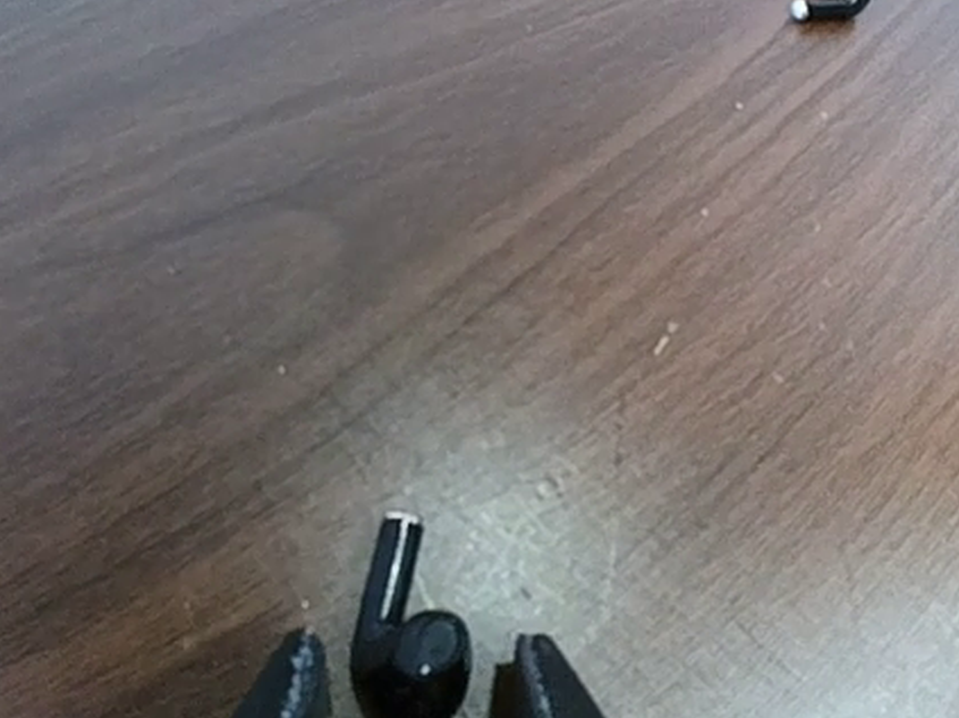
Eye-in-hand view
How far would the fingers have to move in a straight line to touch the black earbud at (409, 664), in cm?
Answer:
0.6
